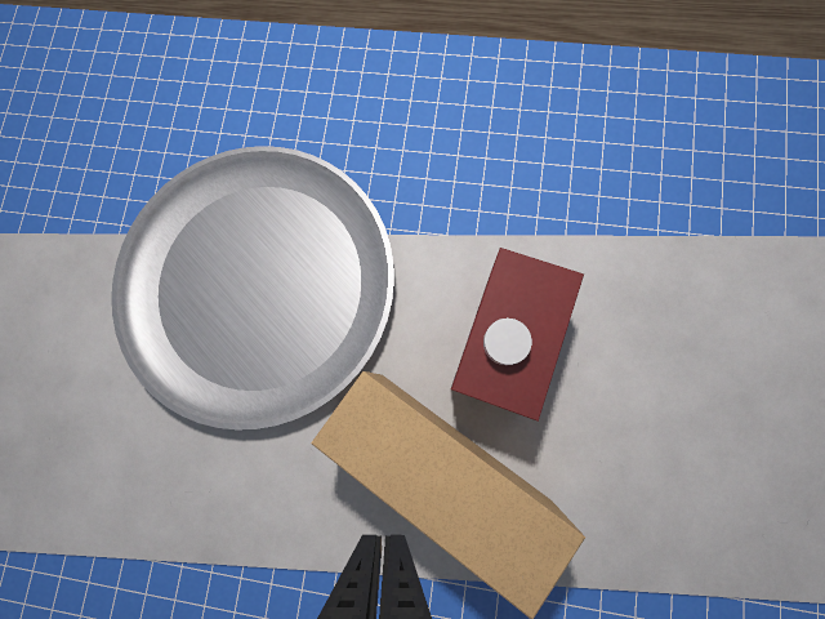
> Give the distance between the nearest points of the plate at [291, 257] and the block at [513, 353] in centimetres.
5.1 cm
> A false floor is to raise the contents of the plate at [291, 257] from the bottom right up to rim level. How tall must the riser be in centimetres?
1.3 cm
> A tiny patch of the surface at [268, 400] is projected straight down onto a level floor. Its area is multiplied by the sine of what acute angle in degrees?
72 deg
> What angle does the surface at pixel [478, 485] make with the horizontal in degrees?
0 deg
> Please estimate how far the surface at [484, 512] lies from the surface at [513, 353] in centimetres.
7.6 cm
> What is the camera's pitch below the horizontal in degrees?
79 deg
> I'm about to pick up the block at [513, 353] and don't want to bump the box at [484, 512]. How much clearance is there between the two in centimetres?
1.8 cm
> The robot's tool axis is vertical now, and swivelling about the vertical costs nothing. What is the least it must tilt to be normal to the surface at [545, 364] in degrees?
0 deg
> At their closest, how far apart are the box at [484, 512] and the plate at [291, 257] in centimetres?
1.1 cm
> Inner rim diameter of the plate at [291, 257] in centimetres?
18.2 cm
